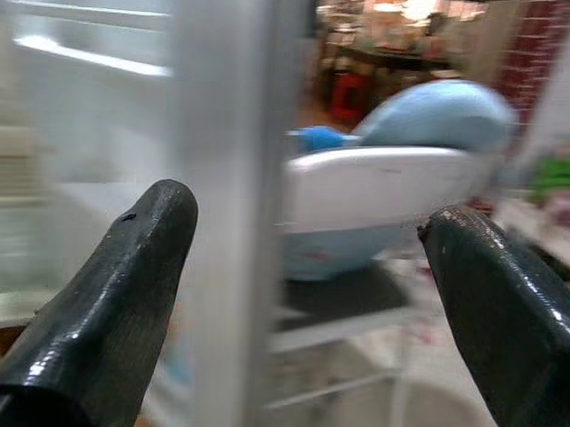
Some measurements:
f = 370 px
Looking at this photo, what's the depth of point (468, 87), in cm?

~56.8 centimeters

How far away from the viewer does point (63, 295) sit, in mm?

~63 millimeters

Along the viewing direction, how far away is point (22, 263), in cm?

~88.7 centimeters

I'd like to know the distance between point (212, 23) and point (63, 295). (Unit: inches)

~11.7 inches

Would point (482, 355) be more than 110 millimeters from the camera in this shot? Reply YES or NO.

NO

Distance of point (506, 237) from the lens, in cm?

~7.9 centimeters

